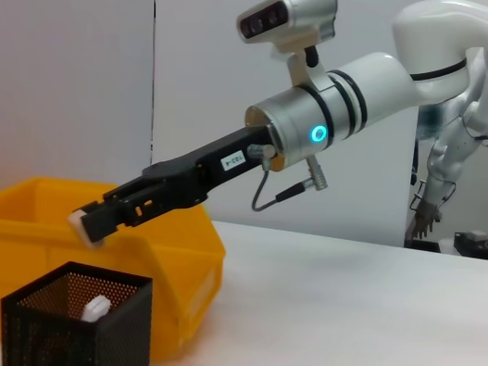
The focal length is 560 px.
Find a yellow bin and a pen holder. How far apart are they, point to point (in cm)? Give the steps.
Yellow bin: at (20, 235), depth ~ 47.5 cm
Pen holder: at (43, 329), depth ~ 35.2 cm
Offset across the image ~ 7.6 cm
Depth offset = 47.5 - 35.2 = 12.3 cm
Total distance = sqrt(offset across the image**2 + depth offset**2) = sqrt(7.6**2 + 12.3**2) = 14.5 cm
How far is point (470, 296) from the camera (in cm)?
66.0
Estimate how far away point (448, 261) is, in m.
0.763
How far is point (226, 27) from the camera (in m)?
0.840
